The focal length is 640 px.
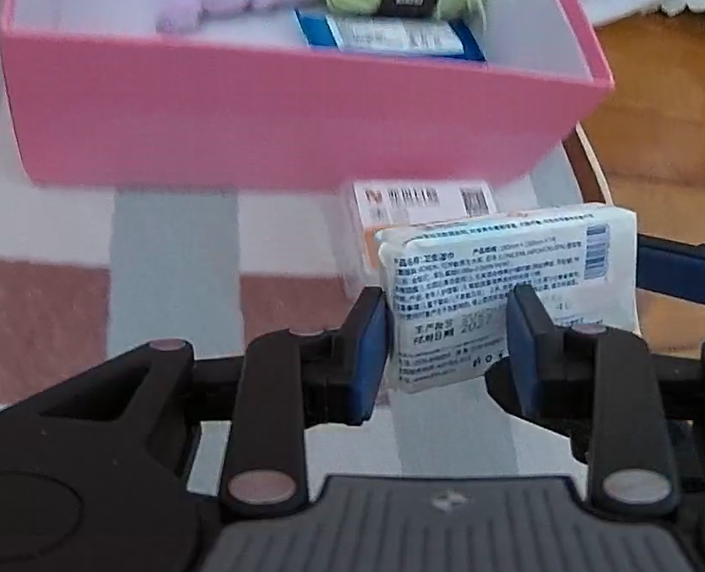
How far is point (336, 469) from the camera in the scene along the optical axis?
0.289 metres

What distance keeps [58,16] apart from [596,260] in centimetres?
32.2

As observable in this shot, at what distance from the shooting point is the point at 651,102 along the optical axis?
0.489 m

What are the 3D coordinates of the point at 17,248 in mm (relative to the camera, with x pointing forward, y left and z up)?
(276, 161, 10)

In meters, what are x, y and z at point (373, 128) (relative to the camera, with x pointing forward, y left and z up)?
(0.288, -0.009, 0.072)

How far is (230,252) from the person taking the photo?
314mm

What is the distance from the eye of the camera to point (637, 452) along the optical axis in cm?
6.7

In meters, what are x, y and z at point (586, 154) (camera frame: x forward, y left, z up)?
(0.425, -0.166, 0.091)

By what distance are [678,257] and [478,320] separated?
0.222 ft

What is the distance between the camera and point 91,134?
259 mm

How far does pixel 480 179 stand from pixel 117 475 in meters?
0.313

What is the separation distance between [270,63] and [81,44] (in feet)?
0.243

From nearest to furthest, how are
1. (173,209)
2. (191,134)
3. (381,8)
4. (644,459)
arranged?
(644,459) → (191,134) → (173,209) → (381,8)

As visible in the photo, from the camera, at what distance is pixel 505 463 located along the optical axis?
0.316 m

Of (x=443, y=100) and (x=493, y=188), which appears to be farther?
(x=493, y=188)

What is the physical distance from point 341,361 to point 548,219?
81mm

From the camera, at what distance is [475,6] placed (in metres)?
0.383

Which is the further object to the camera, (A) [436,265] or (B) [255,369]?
(A) [436,265]

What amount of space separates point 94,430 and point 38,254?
0.781 ft

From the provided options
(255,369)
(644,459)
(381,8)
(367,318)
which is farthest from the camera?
(381,8)

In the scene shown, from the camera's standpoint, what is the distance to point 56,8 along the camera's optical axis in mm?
316

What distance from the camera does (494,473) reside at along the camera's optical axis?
0.312m

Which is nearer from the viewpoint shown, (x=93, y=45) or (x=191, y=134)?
(x=93, y=45)
